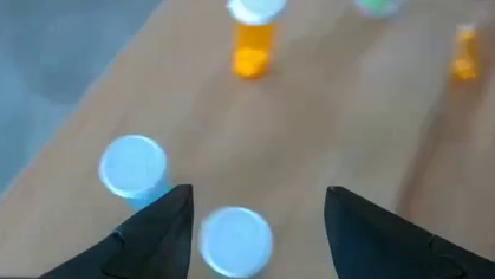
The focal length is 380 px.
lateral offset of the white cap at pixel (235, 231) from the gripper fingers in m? 0.009 m left
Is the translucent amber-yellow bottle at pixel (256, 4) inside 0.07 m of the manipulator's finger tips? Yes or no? No
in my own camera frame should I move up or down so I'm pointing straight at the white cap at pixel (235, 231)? Down
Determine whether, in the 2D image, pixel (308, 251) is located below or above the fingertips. Below
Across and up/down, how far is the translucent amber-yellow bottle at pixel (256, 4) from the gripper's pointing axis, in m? 0.003 m right / 0.053 m up
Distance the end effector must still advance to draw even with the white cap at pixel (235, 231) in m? ~0.033 m
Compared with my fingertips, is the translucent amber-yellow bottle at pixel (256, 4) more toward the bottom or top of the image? Top
